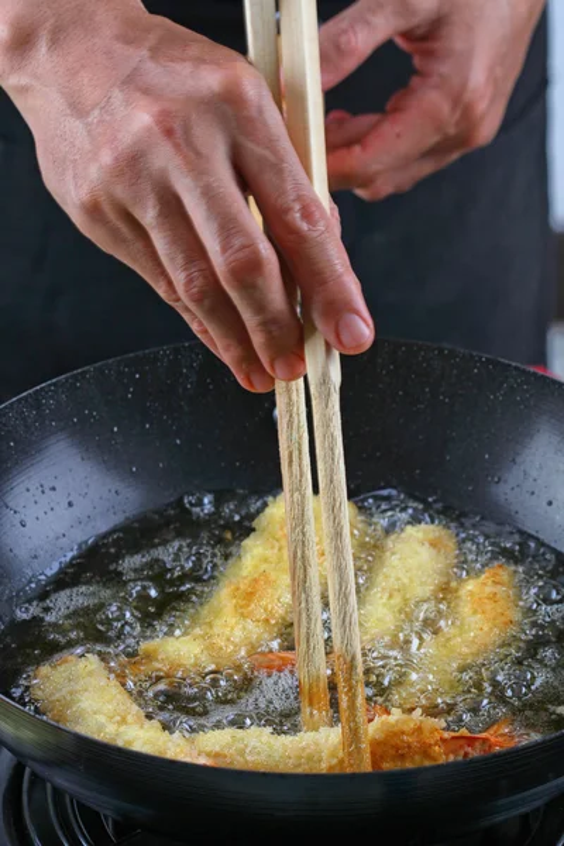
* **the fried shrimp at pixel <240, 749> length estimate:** 145mm
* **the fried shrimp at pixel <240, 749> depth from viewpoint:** 496mm
